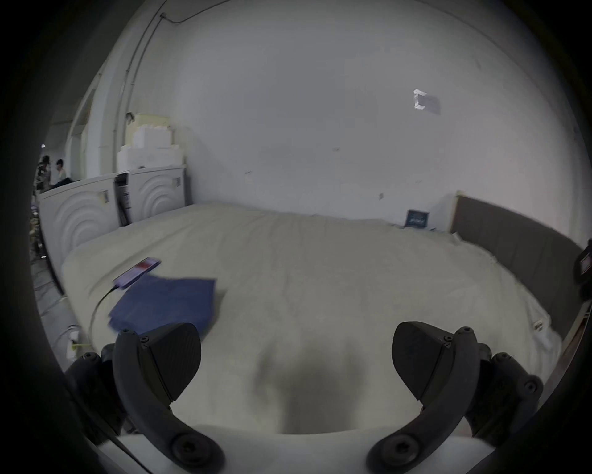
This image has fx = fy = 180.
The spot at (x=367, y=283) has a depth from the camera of 17.4 in.
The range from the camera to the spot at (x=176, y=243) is 22.7 in.
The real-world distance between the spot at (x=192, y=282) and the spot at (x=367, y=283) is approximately 17.1 in.
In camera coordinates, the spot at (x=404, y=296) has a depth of 15.0 in.
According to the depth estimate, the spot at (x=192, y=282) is 12.5 in from the camera.
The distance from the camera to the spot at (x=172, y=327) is 2.4 in.
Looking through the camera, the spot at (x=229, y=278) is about 16.8 in away.
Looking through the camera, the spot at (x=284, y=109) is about 40.5 in away.
